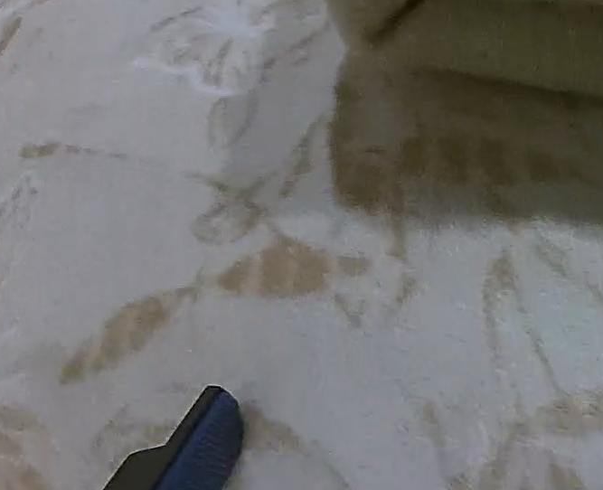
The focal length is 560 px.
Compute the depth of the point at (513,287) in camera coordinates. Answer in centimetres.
11.8 centimetres
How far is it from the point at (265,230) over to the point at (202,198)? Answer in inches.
0.9 inches
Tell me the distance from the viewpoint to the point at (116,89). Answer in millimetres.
188 millimetres
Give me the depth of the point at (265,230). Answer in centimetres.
14.2 centimetres
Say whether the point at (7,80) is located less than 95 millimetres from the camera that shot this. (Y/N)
N
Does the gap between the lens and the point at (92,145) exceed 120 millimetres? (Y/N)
Y
